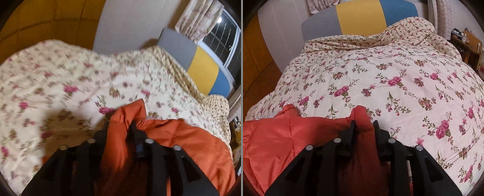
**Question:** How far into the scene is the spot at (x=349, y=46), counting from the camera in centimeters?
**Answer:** 63.8 cm.

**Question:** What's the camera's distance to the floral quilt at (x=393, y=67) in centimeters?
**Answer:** 18.8 cm.

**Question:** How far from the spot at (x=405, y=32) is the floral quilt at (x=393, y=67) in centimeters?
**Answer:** 71.9 cm.

